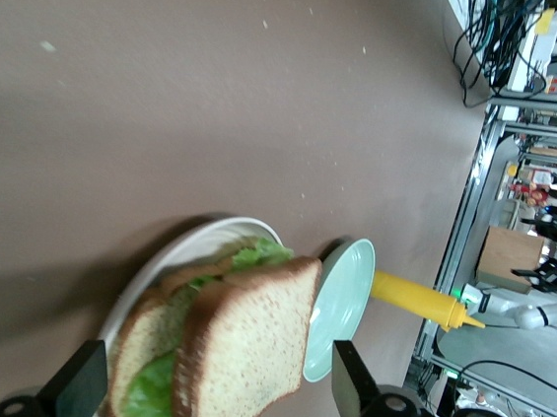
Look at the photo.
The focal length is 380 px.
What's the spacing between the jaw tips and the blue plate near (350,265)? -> About 41.6 cm from the blue plate near (350,265).
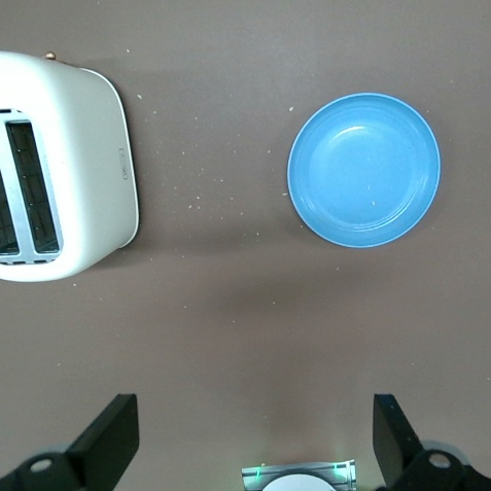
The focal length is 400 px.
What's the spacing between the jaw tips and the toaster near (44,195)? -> About 37.1 cm from the toaster near (44,195).
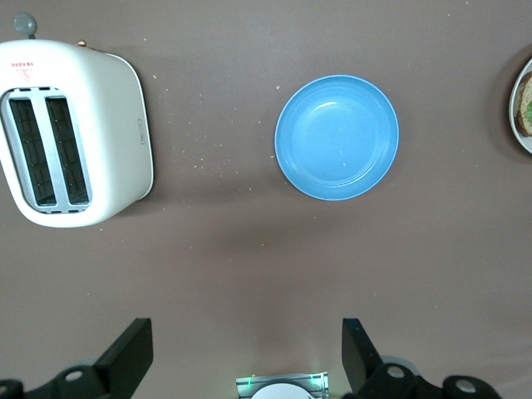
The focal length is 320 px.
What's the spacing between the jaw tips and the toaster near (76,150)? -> About 36.9 cm from the toaster near (76,150).
